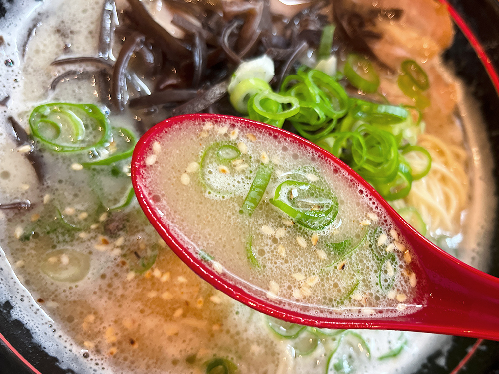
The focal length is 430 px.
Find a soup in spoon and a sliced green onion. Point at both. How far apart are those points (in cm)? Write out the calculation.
Soup in spoon: at (274, 216), depth ~ 9.4 cm
Sliced green onion: at (70, 126), depth ~ 11.3 cm
Gap across the image ~ 6.0 cm
Depth gap = 11.3 - 9.4 = 1.9 cm
Straight-line distance = sqrt(gap across the image**2 + depth gap**2) = sqrt(6.0**2 + 1.9**2) = 6.3 cm
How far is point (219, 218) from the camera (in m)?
0.091
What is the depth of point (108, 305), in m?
0.106
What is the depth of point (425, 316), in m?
0.090
